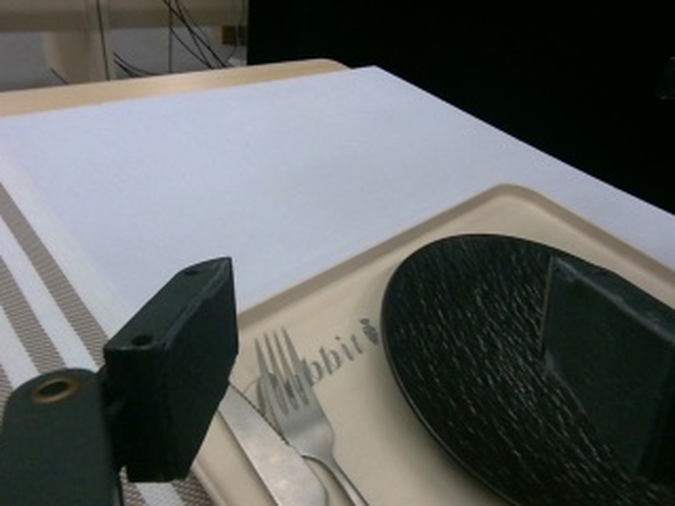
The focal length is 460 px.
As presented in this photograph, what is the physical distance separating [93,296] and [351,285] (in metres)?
0.155

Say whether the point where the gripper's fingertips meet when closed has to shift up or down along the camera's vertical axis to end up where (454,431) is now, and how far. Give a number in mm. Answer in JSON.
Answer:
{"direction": "down", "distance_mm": 79}

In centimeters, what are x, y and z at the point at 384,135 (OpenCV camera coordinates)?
(5.4, -13.1, 51.0)

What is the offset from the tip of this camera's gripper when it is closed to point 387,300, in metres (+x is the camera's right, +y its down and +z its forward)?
(0.016, 0.022, 0.165)

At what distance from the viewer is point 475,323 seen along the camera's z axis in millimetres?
287

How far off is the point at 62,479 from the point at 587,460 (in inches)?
9.74

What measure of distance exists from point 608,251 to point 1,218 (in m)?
0.467

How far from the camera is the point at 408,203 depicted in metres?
0.409

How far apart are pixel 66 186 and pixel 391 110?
1.232 feet

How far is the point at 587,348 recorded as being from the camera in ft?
0.274

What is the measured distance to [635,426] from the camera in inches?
2.77

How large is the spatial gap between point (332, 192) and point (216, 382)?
0.320 meters

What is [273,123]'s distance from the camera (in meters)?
0.482

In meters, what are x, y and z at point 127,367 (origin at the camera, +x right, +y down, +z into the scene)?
(-0.031, 0.017, 0.067)

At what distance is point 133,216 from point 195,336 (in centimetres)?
27.7

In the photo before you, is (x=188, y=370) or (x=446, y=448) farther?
(x=446, y=448)

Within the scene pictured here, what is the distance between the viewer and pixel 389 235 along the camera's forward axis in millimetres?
365

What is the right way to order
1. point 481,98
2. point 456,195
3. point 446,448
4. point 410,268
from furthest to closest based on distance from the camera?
point 481,98, point 456,195, point 410,268, point 446,448

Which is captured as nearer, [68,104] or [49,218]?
[49,218]

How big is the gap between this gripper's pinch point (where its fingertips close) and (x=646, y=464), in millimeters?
61

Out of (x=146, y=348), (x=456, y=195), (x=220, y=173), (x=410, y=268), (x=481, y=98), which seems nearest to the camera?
(x=146, y=348)

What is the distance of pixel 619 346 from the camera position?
75 millimetres

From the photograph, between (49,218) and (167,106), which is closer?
(49,218)

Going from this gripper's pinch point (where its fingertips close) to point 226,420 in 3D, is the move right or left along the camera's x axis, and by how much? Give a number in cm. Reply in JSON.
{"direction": "left", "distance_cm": 6.7}

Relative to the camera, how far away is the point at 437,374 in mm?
247

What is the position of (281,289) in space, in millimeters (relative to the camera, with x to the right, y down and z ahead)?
(-34, 23, 281)

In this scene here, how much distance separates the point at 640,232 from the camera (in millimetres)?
444
